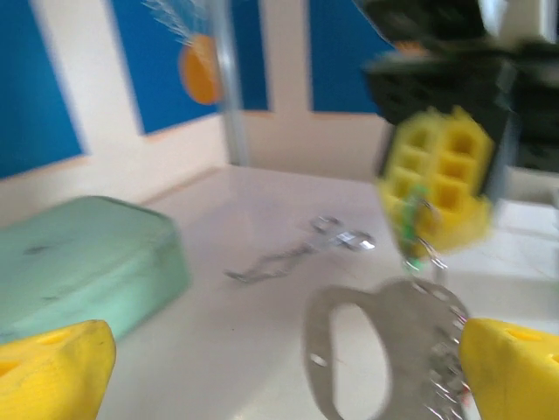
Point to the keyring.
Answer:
(406, 319)

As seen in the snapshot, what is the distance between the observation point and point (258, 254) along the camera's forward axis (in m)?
0.51

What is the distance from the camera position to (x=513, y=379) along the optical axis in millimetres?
73

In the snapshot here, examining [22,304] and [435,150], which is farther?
[22,304]

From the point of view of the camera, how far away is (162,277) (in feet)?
1.33

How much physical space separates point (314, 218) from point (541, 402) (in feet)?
1.74

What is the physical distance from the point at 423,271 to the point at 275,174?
1.486ft

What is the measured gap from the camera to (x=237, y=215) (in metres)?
0.63

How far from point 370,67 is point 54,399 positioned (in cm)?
18.5

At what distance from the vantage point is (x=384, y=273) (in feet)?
1.45

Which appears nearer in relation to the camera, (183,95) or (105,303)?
(105,303)

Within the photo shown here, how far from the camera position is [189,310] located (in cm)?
41.3

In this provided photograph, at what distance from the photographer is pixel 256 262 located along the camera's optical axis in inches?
19.31

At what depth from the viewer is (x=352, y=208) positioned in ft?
2.02

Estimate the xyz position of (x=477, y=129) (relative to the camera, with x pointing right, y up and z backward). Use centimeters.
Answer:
(8.2, 3.4, -14.2)

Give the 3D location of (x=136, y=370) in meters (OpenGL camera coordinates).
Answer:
(-0.143, -0.160, -0.339)

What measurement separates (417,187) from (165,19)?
0.77m
